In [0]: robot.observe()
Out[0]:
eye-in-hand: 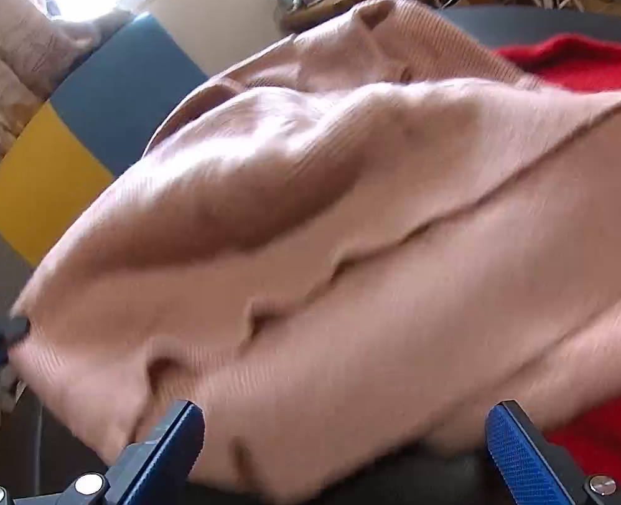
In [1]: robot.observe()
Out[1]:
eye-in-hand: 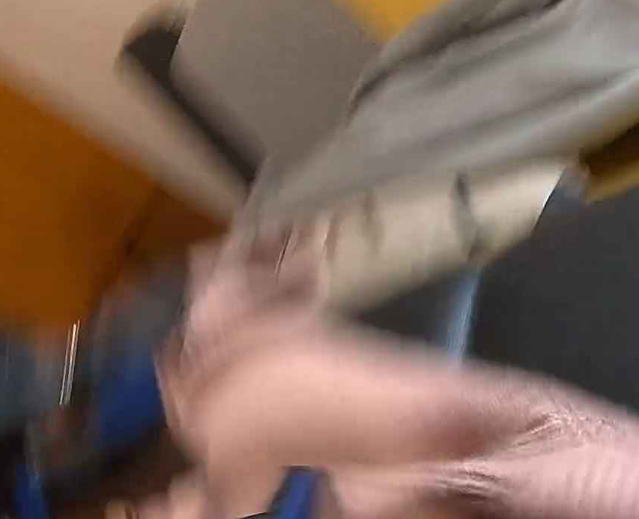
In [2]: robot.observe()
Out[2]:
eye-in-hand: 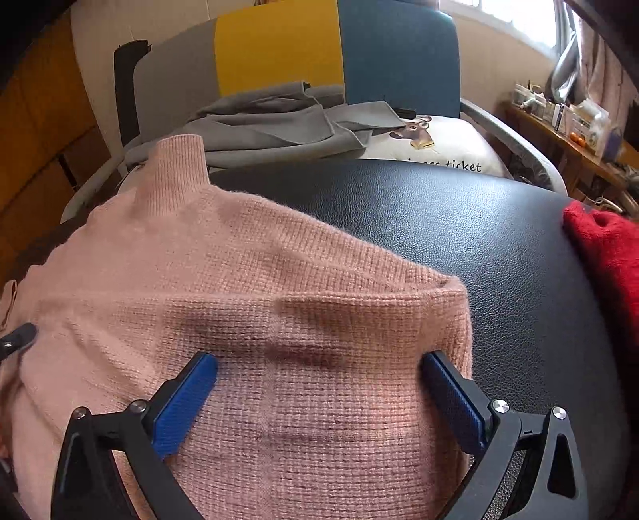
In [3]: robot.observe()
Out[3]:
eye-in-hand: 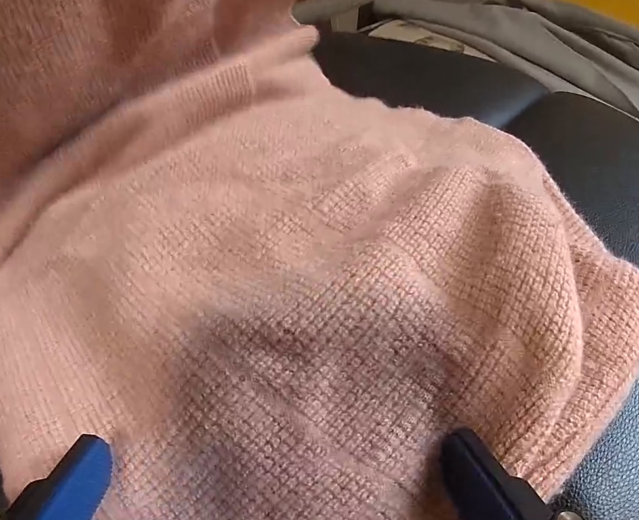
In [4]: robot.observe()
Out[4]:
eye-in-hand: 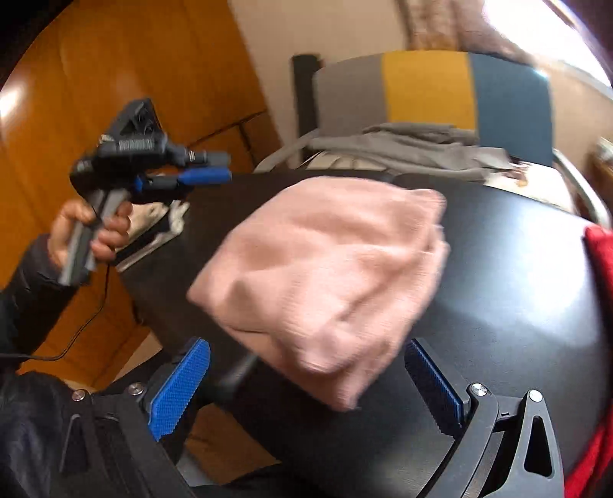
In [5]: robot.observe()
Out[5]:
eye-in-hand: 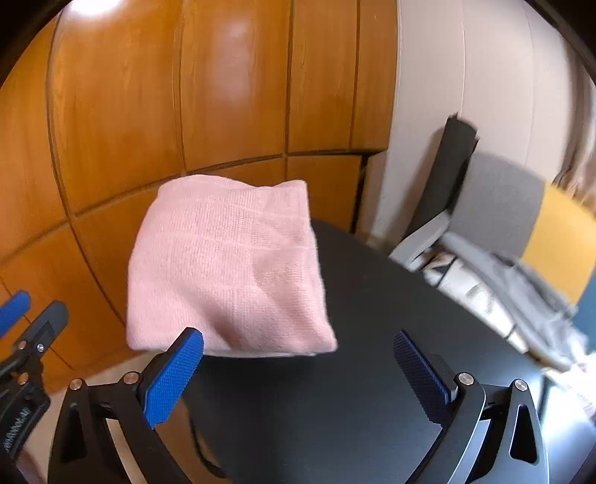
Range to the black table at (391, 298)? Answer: About 48.3 cm.
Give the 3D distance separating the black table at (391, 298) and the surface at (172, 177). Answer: About 68.3 cm.
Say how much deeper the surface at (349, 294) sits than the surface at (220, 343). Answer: About 24.8 cm.
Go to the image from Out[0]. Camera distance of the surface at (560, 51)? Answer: About 23.5 cm.
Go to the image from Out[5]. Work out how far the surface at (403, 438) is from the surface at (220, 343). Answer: About 30.1 cm.
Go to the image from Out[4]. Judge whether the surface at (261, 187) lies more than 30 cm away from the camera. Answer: Yes.
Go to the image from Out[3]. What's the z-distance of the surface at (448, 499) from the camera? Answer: About 9.0 cm.
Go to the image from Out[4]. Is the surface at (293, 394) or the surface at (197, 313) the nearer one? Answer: The surface at (293, 394).
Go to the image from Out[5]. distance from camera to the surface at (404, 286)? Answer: About 51.4 cm.
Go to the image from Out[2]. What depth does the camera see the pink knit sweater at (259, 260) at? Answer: About 14.4 cm.
